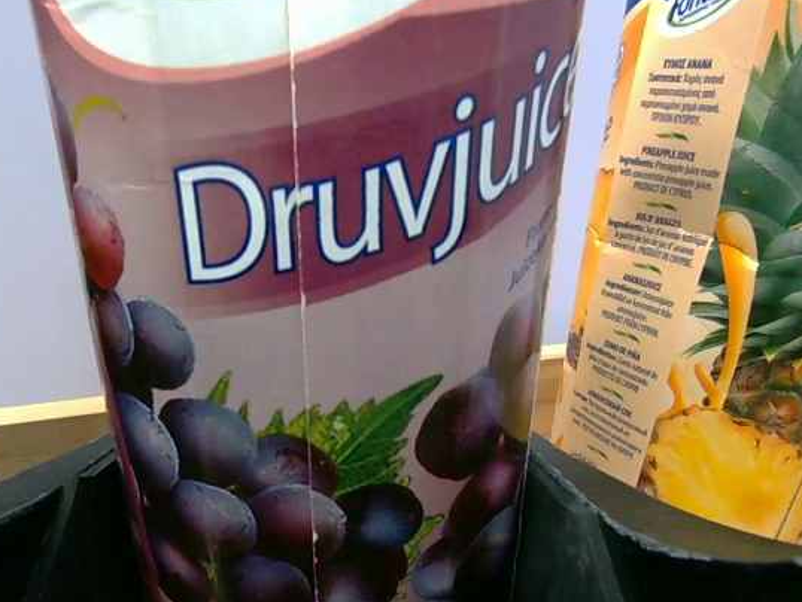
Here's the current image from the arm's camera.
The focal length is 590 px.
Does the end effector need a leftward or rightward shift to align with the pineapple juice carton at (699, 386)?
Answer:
In this image, the pineapple juice carton at (699, 386) sits on the gripper's right.
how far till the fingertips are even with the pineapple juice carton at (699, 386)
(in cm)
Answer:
Moving straight along its axis, the tool tip reaches the level of the pineapple juice carton at (699, 386) after 1.2cm.
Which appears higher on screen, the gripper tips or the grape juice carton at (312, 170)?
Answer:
In the photo, the grape juice carton at (312, 170) appears higher than the gripper tips.
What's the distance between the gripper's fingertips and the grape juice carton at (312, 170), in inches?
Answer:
The distance separating the grape juice carton at (312, 170) from the fingertips is 3.7in.
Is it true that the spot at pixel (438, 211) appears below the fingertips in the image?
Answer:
No.
